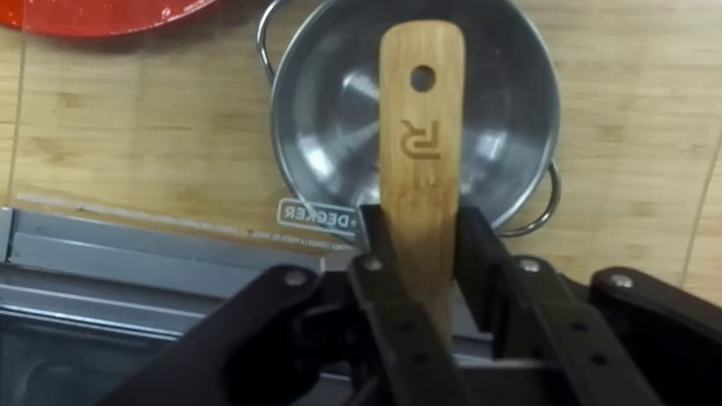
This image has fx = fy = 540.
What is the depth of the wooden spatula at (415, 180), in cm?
15.7
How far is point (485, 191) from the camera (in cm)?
25.1
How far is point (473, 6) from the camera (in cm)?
22.4
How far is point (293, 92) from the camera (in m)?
0.24
